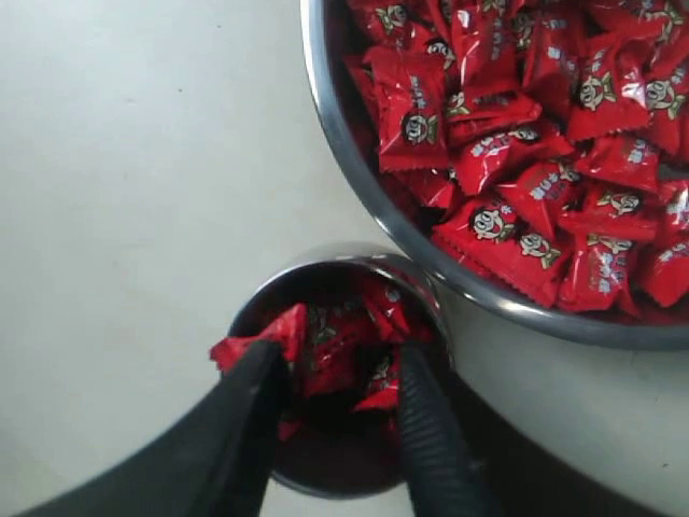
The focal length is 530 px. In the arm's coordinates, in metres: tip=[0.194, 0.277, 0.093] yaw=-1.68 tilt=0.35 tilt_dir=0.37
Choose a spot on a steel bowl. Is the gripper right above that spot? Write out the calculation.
Steel bowl: pixel (355, 183)
Where the gripper would land: (367, 321)
Gap right in the image ≈ -0.006 m
Gap up in the image ≈ 0.048 m
Image right, in the arm's axes = (cos(yaw), sin(yaw)) = (cos(-1.68), sin(-1.68)) = (-0.109, -0.994)
Image up, in the arm's axes = (-sin(yaw), cos(yaw)) = (0.994, -0.109)
Move = gap right × image right + gap up × image up = -0.006 × (-0.109, -0.994) + 0.048 × (0.994, -0.109) = (0.048, 0.001) m
Target = tip + move = (0.194, 0.277) + (0.048, 0.001) = (0.242, 0.278) m
Length of the move = √(0.048² + 0.001²) = 0.048 m
Lined up (within 0.02 m)? 0.048 ≥ 0.02, so no
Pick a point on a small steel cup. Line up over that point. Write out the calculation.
Small steel cup: pixel (318, 262)
Where the gripper would land: (367, 321)
Gap right in the image ≈ -0.011 m
Gap up in the image ≈ 0.023 m
Image right, in the arm's axes = (cos(yaw), sin(yaw)) = (cos(-1.68), sin(-1.68)) = (-0.109, -0.994)
Image up, in the arm's axes = (-sin(yaw), cos(yaw)) = (0.994, -0.109)
Move = gap right × image right + gap up × image up = -0.011 × (-0.109, -0.994) + 0.023 × (0.994, -0.109) = (0.024, 0.008) m
Target = tip + move = (0.194, 0.277) + (0.024, 0.008) = (0.218, 0.285) m
Length of the move = √(0.024² + 0.008²) = 0.025 m
Lined up before the move (within 0.02 m)? 0.025 ≥ 0.02, so no
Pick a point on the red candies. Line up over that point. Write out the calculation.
Red candies: pixel (517, 129)
Where the gripper would land: (367, 321)
Gap right in the image ≈ 0.051 m
Gap up in the image ≈ 0.069 m
Image right, in the arm's axes = (cos(yaw), sin(yaw)) = (cos(-1.68), sin(-1.68)) = (-0.109, -0.994)
Image up, in the arm's axes = (-sin(yaw), cos(yaw)) = (0.994, -0.109)
Move = gap right × image right + gap up × image up = 0.051 × (-0.109, -0.994) + 0.069 × (0.994, -0.109) = (0.063, -0.058) m
Target = tip + move = (0.194, 0.277) + (0.063, -0.058) = (0.257, 0.219) m
Length of the move = √(0.063² + (-0.058)²) = 0.086 m
Lined up before the move (within 0.02 m)? 0.086 ≥ 0.02, so no
